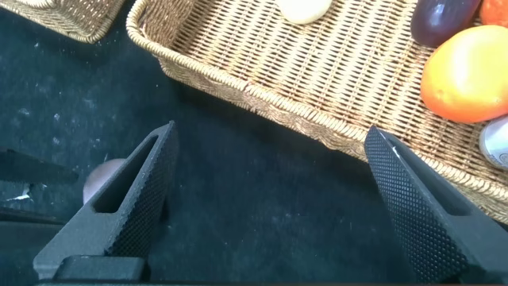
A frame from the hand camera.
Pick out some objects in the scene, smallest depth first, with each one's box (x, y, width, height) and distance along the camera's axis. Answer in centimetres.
- orange fruit: [421, 25, 87, 98], 19.0 cm
- purple eggplant: [411, 0, 70, 47], 21.5 cm
- wicker basket: [127, 0, 381, 222], 25.9 cm
- wicker basket: [0, 0, 125, 43], 29.2 cm

